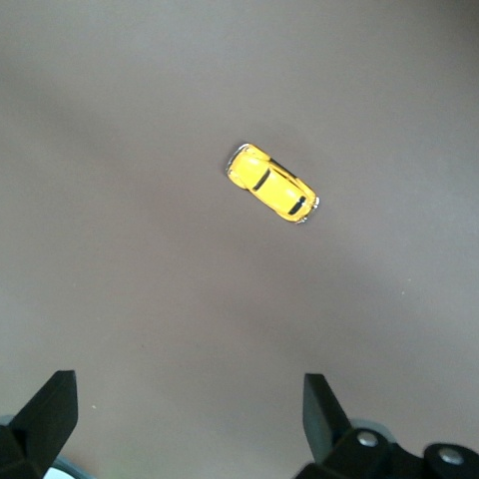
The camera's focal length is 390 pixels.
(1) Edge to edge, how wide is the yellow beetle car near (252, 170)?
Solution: 44 mm
